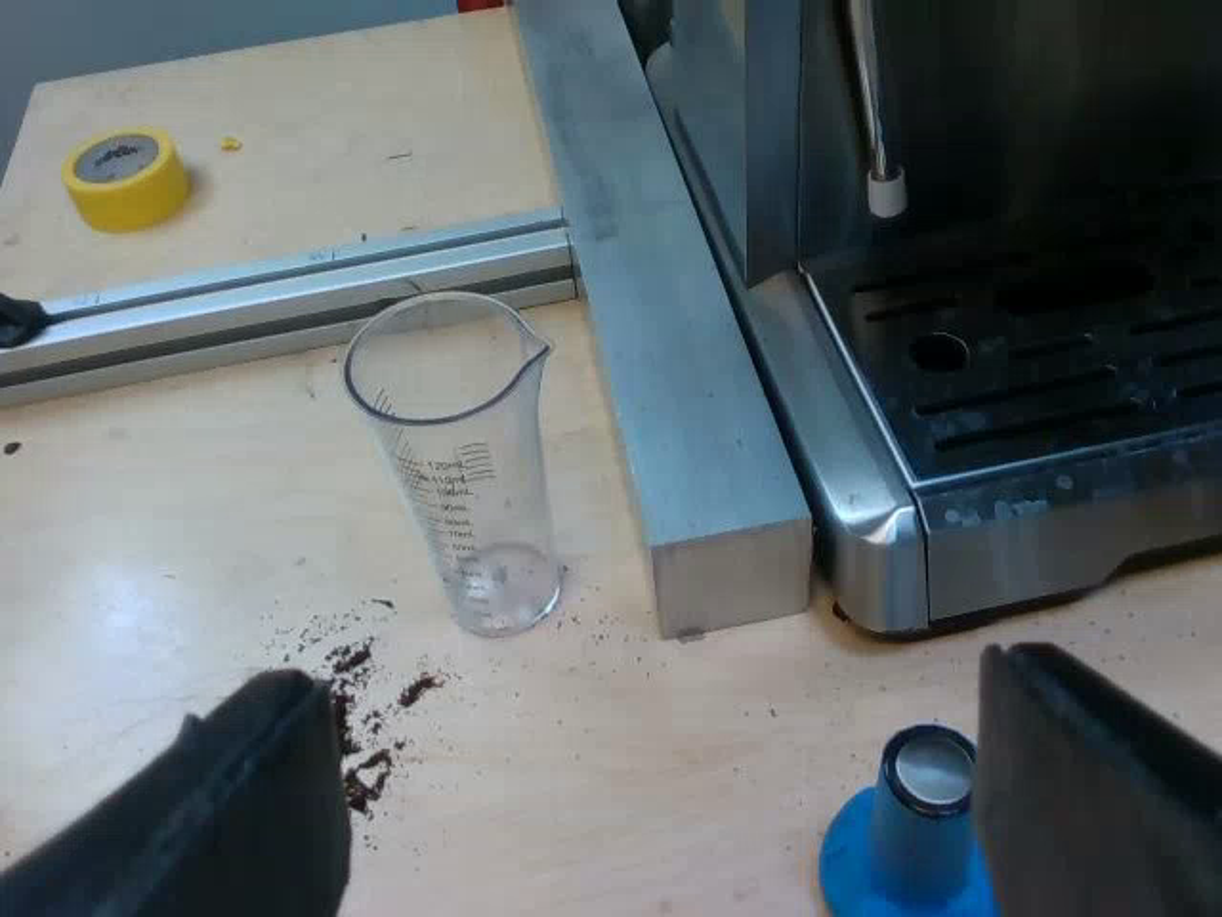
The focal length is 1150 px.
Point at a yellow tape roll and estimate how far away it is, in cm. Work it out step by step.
Location: (126, 178)
Edges: (71, 200), (181, 163)
Size in pixels = sqrt((181 - 71)^2 + (200 - 163)^2) = 116 px
True size ≈ 5.5 cm
Depth = focal length * true size / size in pixels = 1150 * 5.5 / 116 = 54.5 cm
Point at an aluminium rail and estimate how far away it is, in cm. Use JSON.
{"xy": [268, 298], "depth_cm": 48.4}
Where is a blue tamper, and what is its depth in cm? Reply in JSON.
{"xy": [913, 826], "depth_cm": 27.5}
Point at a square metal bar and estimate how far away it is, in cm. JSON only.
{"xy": [659, 325], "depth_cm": 41.9}
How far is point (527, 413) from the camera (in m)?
0.328
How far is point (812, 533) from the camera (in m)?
0.375
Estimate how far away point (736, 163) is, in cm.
41.0
